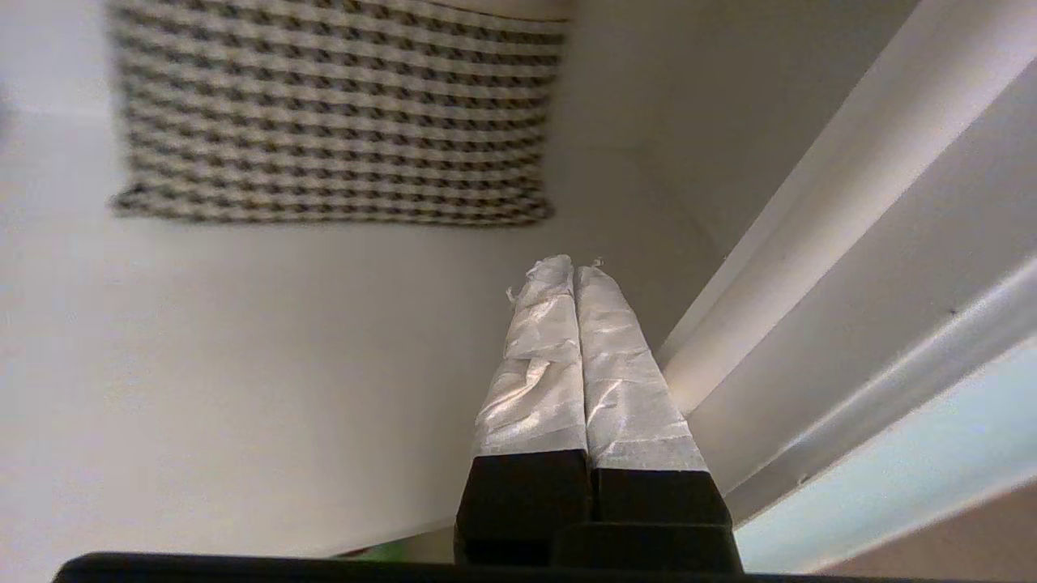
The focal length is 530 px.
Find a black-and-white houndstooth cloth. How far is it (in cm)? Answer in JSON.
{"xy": [340, 113], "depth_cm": 56.3}
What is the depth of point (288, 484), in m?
0.386
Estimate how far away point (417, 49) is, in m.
0.558
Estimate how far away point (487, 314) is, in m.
0.569
